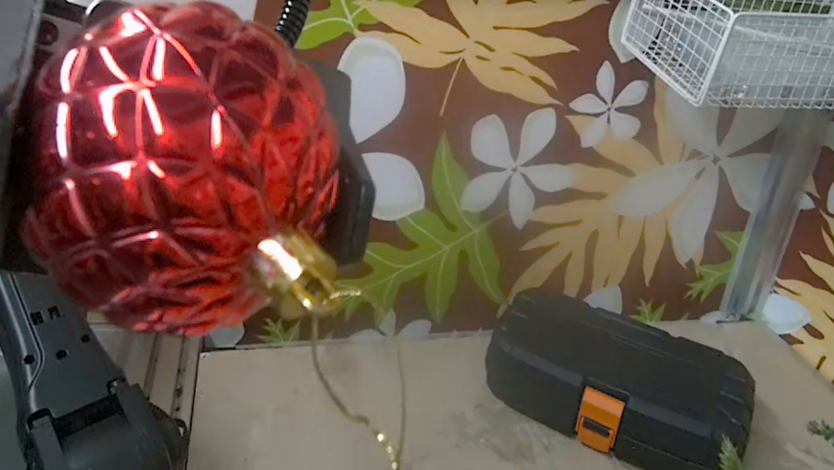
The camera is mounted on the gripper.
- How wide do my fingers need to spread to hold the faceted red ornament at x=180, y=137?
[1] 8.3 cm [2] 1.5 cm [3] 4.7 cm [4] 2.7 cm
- [3] 4.7 cm
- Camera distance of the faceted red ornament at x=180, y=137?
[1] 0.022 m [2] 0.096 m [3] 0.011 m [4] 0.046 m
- [2] 0.096 m
